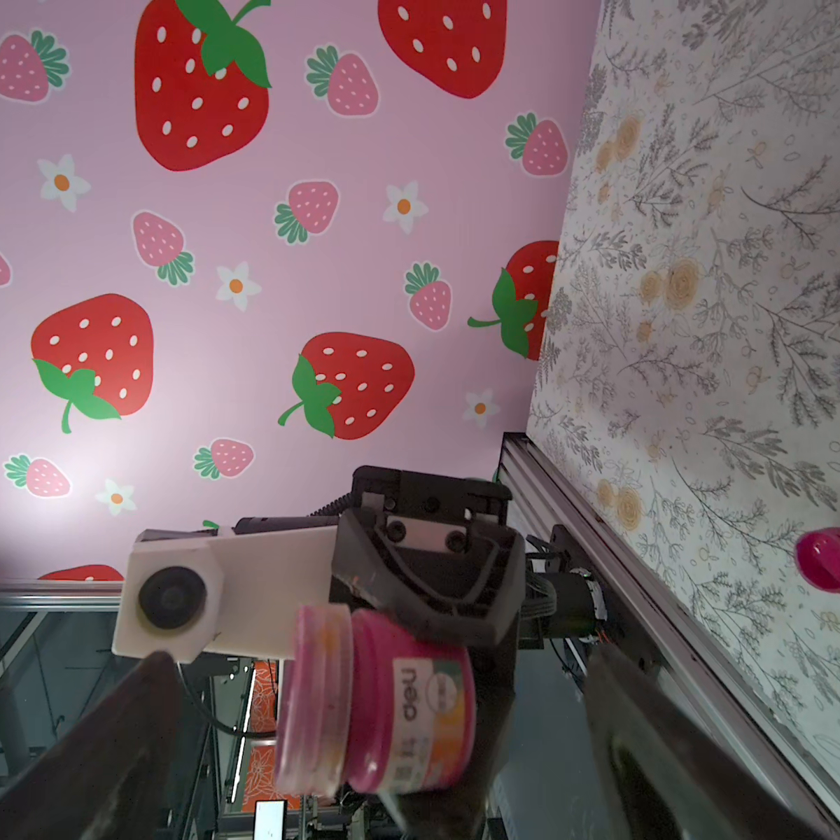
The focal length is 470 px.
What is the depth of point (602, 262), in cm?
52.0
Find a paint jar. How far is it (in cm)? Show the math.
Position in the image: (379, 692)
Endpoints: (282, 697), (475, 707)
Apparent size = sqrt((475 - 282)**2 + (707 - 697)**2) = 193 px
Physical size ~ 3.8 cm
Depth = focal length * physical size / apparent size = 470 * 3.8 / 193 = 9.3 cm
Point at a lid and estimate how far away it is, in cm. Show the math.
Position in the image: (318, 692)
Endpoints: (282, 695), (350, 703)
Apparent size = sqrt((350 - 282)**2 + (703 - 695)**2) = 68 px
Physical size ~ 1.3 cm
Depth = focal length * physical size / apparent size = 470 * 1.3 / 68 = 9.0 cm
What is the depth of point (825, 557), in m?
0.26
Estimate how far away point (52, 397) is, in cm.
70.2
